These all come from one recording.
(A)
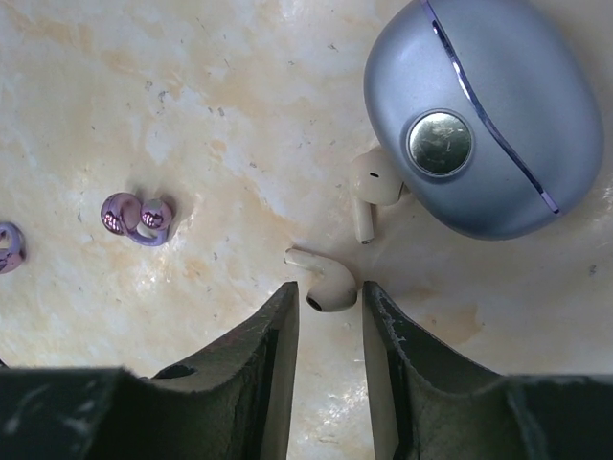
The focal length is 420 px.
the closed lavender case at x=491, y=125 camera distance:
8.8 cm
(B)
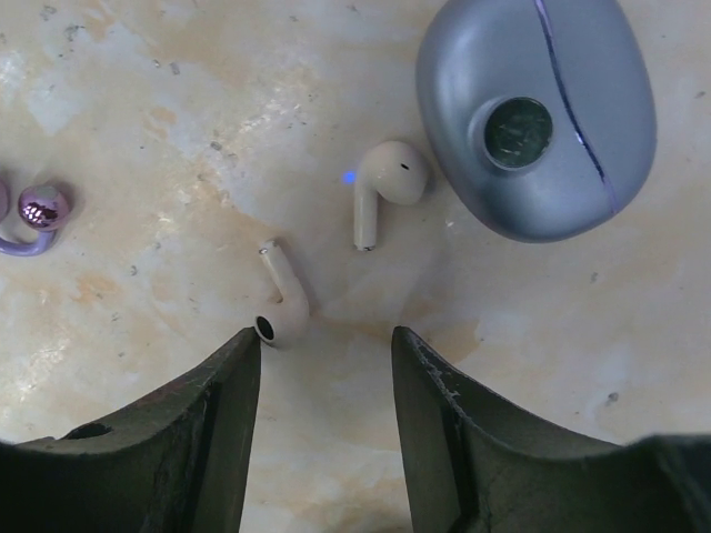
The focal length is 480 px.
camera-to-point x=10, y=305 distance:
15.0 cm
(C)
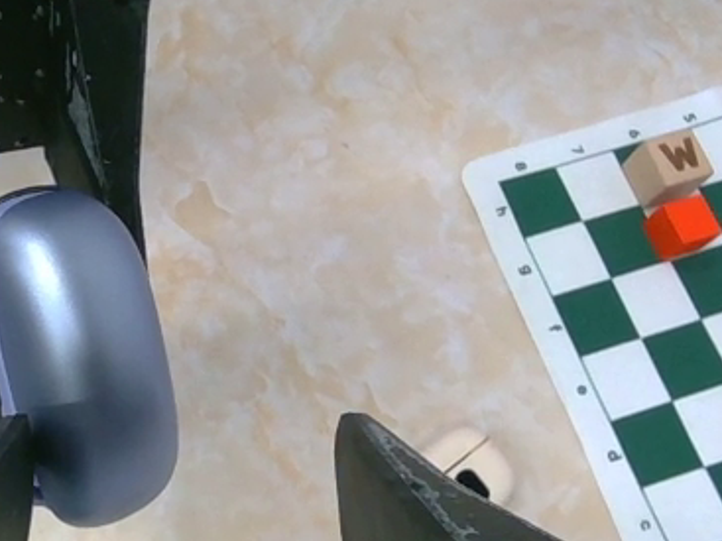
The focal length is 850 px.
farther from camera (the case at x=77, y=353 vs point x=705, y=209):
point x=705, y=209
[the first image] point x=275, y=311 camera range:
11.2 cm
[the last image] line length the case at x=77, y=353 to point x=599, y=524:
37.8 cm
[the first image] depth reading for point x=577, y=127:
8.3 cm
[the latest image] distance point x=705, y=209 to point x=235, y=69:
27.9 cm
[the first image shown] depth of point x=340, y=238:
14.9 cm
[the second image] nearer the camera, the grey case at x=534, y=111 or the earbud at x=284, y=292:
the grey case
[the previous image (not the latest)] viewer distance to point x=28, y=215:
12.9 cm
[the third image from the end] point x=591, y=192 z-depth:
10.6 cm
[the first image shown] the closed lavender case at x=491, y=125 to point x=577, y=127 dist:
1.7 cm
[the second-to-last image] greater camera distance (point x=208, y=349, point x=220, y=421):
point x=208, y=349
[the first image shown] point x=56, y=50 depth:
18.3 cm
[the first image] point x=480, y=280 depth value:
12.9 cm
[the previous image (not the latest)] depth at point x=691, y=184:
13.5 cm
